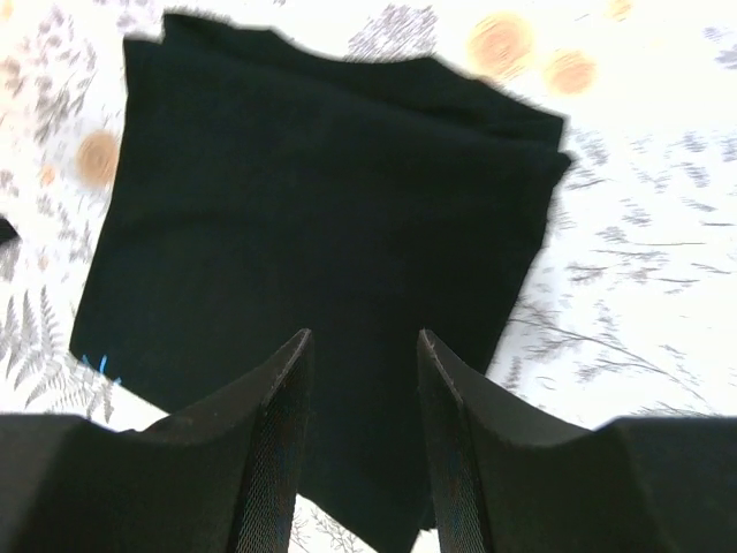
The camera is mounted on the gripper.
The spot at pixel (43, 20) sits 0.346 metres from the camera.
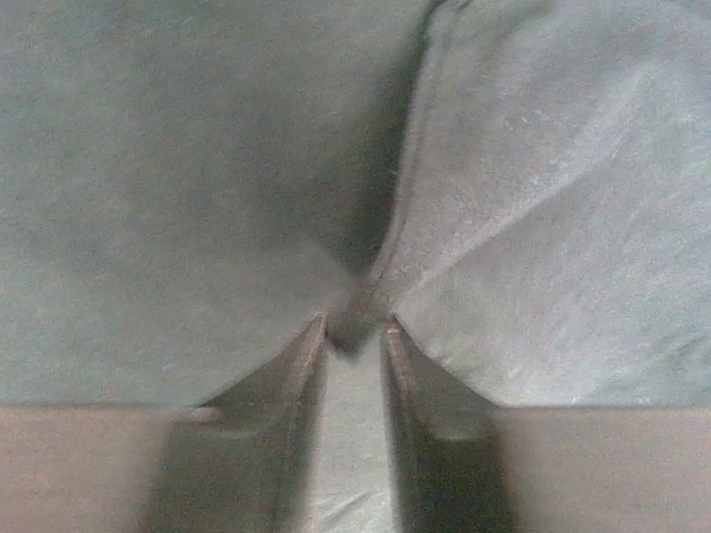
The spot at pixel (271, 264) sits 0.178 metres from the camera.
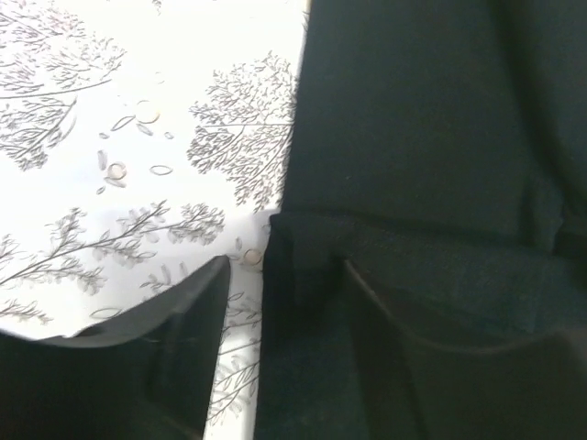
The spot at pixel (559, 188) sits 0.175 metres from the camera.
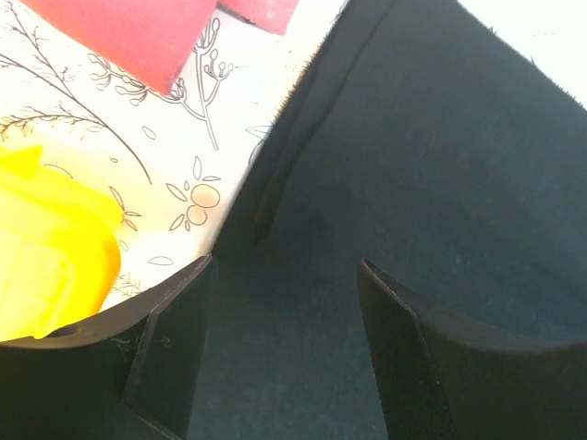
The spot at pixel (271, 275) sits 0.150 metres from the camera.
